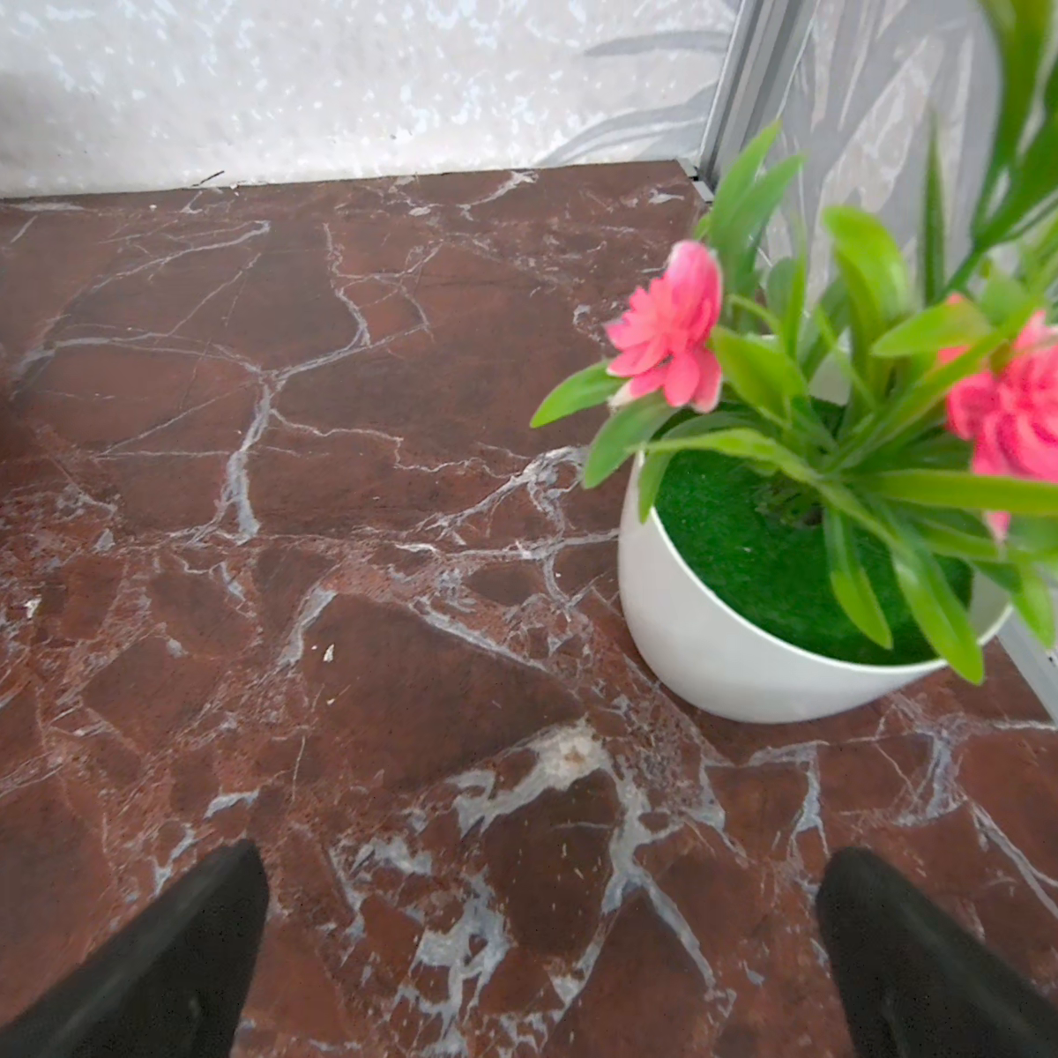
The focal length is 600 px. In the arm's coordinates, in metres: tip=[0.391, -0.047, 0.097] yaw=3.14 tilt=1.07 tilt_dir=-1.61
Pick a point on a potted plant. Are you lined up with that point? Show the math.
Potted plant: pixel (842, 534)
Where the gripper would land if lowered vertically: (517, 918)
Error right in the picture ≈ 0.062 m
Error up in the picture ≈ 0.058 m
Picture right, in the arm's axes = (cos(yaw), sin(yaw)) = (cos(3.14), sin(3.14)) = (-1.000, 0.002)
Picture up, in the arm's axes = (-sin(yaw), cos(yaw)) = (-0.002, -1.000)
Move = error right × picture right + error up × picture up = 0.062 × (-1.000, 0.002) + 0.058 × (-0.002, -1.000) = (-0.062, -0.058) m
Target = tip + move = (0.391, -0.047) + (-0.062, -0.058) = (0.329, -0.105) m
Distance to move = √((-0.062)² + (-0.058)²) = 0.085 m
Lined up (within 0.02 m)? 0.085 ≥ 0.02, so no
